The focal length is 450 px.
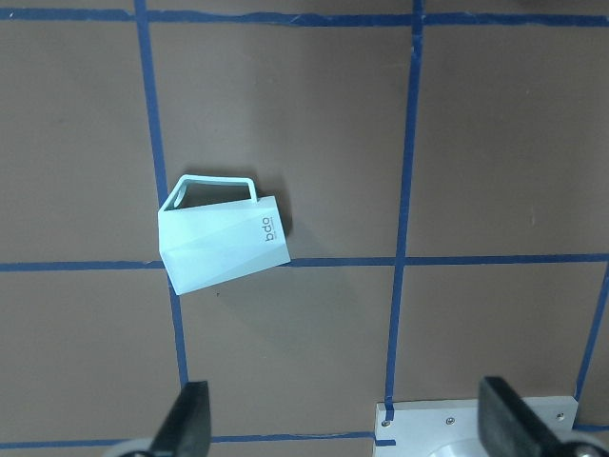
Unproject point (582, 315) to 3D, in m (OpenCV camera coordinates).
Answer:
(0.323, 0.104, 0.530)

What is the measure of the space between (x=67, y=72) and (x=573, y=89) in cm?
47.1

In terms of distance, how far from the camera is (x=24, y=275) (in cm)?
47.9

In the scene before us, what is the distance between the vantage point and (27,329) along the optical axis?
1.656ft

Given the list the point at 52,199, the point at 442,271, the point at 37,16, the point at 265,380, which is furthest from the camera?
the point at 265,380

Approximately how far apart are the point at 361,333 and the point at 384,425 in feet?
0.425

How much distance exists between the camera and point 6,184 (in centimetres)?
43.6

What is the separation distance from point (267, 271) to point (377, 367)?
18.7 centimetres

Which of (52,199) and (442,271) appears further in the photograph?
(442,271)

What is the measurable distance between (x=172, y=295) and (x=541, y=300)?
0.425m

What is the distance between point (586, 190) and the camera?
469mm

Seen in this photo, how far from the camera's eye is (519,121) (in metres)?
0.436

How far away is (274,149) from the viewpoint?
43.6cm

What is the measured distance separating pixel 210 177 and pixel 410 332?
0.961 ft

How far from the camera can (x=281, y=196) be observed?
1.498 feet

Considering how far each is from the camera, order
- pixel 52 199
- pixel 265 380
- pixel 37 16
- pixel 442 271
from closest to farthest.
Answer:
pixel 37 16
pixel 52 199
pixel 442 271
pixel 265 380

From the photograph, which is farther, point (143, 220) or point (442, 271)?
point (442, 271)

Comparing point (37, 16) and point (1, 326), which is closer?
point (37, 16)

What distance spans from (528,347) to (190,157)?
455mm

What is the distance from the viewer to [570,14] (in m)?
0.398

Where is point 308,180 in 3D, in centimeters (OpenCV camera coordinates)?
(-0.4, -4.9, 45.1)

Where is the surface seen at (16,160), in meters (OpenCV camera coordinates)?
(-0.285, -0.066, 0.427)

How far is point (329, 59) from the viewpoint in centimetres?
40.5
